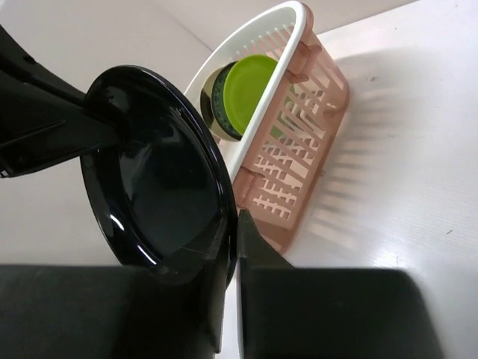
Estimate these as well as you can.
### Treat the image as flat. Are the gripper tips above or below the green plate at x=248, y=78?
below

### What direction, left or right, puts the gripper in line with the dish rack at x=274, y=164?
right

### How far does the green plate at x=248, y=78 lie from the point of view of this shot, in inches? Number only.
19.5

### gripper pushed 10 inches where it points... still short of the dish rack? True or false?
false

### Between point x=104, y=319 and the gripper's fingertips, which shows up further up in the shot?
the gripper's fingertips

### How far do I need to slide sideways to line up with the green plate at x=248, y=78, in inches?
0.3 right

